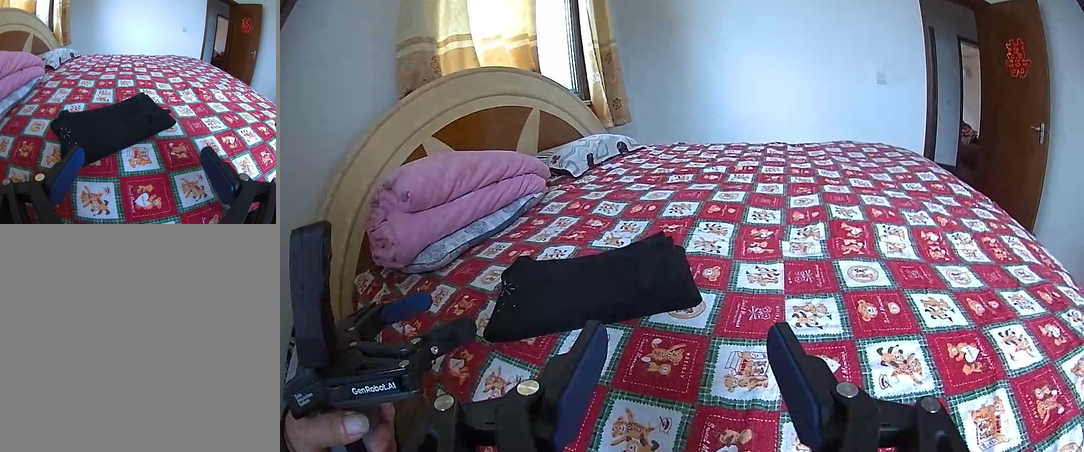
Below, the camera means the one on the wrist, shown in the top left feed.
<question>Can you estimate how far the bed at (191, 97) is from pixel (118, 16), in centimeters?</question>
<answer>207.4cm or so.</answer>
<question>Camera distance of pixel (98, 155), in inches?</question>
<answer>10.8in or so.</answer>
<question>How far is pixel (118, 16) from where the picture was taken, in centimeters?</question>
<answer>Close to 190.3cm.</answer>
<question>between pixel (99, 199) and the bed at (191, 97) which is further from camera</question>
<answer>The bed at (191, 97), I'd say.</answer>
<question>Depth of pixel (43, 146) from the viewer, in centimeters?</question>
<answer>About 27.9cm from the camera.</answer>
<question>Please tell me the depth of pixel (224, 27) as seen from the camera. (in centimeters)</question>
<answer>Looks like 335.5cm.</answer>
